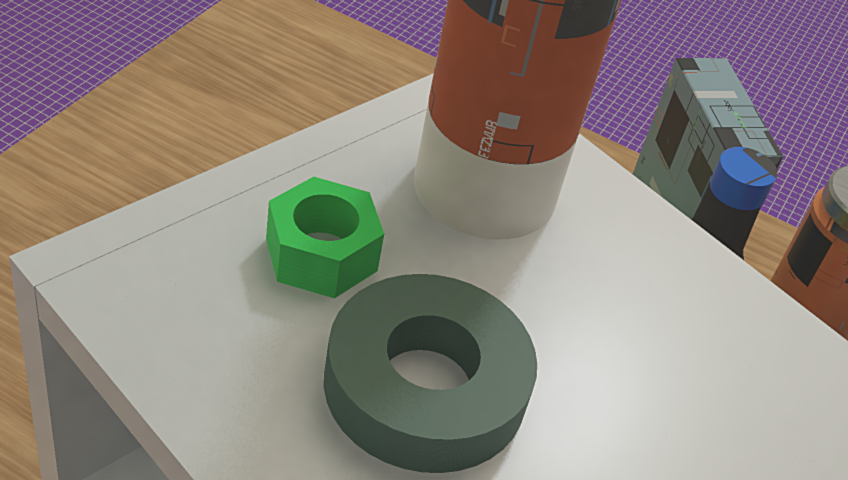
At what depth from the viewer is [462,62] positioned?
415 millimetres

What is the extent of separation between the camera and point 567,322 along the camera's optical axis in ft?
1.43

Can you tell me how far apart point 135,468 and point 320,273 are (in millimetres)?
159

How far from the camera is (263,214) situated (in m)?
0.45

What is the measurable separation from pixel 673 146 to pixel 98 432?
41.2cm

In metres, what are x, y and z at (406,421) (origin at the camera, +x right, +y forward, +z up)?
(-0.006, 0.371, -0.058)

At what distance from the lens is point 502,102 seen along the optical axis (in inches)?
16.33

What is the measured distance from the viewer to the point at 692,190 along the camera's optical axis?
28.33 inches

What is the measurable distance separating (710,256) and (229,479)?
0.22 m

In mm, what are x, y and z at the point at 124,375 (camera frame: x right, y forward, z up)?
(-100, 390, -45)

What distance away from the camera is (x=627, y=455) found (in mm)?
398

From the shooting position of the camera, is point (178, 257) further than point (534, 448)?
Yes

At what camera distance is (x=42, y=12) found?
92.36 inches

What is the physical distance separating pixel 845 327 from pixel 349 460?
0.51 meters

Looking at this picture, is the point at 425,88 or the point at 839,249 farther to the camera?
the point at 839,249

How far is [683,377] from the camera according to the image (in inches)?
16.79

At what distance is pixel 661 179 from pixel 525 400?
1.338 feet

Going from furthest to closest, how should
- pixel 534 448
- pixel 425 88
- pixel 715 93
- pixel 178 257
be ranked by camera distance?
pixel 715 93 → pixel 425 88 → pixel 178 257 → pixel 534 448

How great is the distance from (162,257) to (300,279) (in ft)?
0.17

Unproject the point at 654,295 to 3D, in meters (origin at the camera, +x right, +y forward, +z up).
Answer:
(0.090, 0.454, -0.022)

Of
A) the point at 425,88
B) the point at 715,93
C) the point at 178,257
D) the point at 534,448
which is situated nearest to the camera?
the point at 534,448

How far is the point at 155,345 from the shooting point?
0.40m
